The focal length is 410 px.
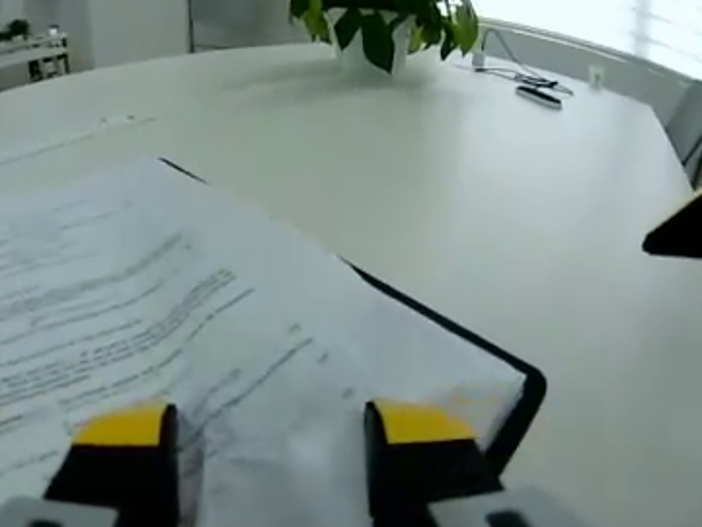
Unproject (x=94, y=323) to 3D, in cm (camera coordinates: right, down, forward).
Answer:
(-10.0, 2.6, 14.0)

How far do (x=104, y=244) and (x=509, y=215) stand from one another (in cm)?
26.0

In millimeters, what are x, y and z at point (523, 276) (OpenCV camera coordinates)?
(98, 9, 217)

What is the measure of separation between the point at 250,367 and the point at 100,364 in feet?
0.18

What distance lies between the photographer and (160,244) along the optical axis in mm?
190

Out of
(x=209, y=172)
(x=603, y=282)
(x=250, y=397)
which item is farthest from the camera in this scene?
(x=209, y=172)

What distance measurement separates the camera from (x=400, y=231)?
245 millimetres

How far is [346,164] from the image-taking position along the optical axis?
32.5 centimetres

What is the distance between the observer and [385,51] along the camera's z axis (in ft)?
1.93

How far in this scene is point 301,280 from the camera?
0.584ft

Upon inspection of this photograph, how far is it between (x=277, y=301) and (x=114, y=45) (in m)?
2.73

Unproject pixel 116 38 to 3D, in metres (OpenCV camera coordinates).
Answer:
(-1.451, -1.435, 2.008)

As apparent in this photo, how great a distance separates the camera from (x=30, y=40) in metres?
3.15

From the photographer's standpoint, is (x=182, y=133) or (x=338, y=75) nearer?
(x=182, y=133)

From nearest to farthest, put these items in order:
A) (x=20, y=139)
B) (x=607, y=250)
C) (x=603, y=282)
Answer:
(x=603, y=282) → (x=607, y=250) → (x=20, y=139)

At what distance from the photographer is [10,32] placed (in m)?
3.09

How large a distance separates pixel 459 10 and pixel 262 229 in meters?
0.67

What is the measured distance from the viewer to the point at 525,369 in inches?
6.26

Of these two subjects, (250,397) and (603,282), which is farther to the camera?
(603,282)

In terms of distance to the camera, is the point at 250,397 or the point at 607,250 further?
the point at 607,250

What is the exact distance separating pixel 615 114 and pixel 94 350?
1.07 meters

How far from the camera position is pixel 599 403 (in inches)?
5.74

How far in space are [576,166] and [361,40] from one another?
16.44 inches
